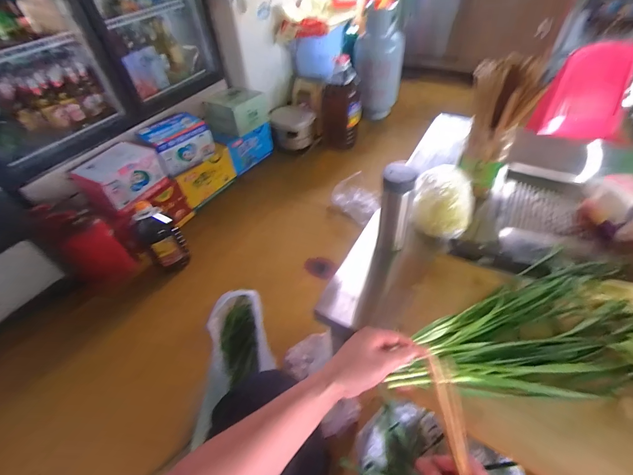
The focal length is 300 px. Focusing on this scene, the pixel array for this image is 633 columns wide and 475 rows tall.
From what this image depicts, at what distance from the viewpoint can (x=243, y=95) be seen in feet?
5.79

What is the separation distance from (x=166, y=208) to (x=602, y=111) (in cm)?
202.4

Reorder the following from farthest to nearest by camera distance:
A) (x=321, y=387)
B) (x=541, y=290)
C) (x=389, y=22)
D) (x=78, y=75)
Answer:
(x=389, y=22), (x=78, y=75), (x=541, y=290), (x=321, y=387)

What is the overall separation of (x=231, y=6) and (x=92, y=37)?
2.385 feet

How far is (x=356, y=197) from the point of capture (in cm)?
152.2

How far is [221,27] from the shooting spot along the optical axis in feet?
5.48

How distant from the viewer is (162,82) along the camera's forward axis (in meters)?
1.50

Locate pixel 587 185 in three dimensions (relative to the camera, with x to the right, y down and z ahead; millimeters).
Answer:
(654, -126, 734)

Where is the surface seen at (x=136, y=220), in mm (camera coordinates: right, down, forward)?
(-723, -67, 1220)

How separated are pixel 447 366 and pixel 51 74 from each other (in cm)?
181.0

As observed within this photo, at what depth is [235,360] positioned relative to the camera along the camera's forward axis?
3.000 ft

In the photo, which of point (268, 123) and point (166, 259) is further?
point (268, 123)

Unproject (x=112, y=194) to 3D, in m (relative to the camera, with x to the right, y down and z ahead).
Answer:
(-0.795, -0.169, 1.184)

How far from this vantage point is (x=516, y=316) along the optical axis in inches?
20.12

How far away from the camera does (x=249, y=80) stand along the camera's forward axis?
1.85 m

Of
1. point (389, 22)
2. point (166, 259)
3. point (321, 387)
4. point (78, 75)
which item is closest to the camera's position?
point (321, 387)

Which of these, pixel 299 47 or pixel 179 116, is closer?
pixel 179 116

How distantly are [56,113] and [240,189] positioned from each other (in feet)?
2.79

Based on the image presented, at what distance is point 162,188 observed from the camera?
1402mm

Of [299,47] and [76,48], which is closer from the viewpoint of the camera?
[76,48]

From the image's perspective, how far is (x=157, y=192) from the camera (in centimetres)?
139.8

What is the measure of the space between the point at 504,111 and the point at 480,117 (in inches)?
2.02

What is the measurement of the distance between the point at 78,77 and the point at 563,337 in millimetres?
2068
